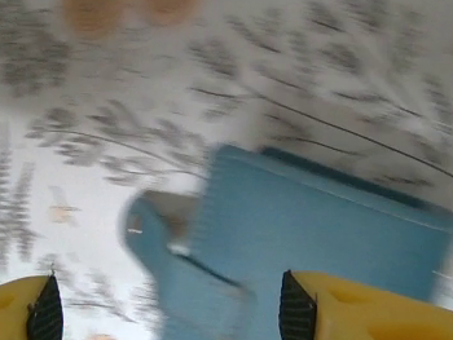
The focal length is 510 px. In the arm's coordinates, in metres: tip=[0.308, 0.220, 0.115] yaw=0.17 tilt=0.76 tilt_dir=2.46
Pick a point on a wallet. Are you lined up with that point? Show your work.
Wallet: pixel (272, 213)
Where the gripper would land if lowered vertically: (292, 240)
Error right in the image ≈ -0.006 m
Error up in the image ≈ 0.008 m
Image right, in the arm's axes = (cos(yaw), sin(yaw)) = (cos(0.17), sin(0.17)) = (0.986, 0.169)
Image up, in the arm's axes = (-sin(yaw), cos(yaw)) = (-0.169, 0.986)
Move = error right × image right + error up × image up = -0.006 × (0.986, 0.169) + 0.008 × (-0.169, 0.986) = (-0.007, 0.007) m
New position = tip + move = (0.308, 0.220) + (-0.007, 0.007) = (0.301, 0.227) m
Distance to move = √((-0.007)² + 0.007²) = 0.010 m
Lined up (within 0.02 m)? 0.010 < 0.02, so yes
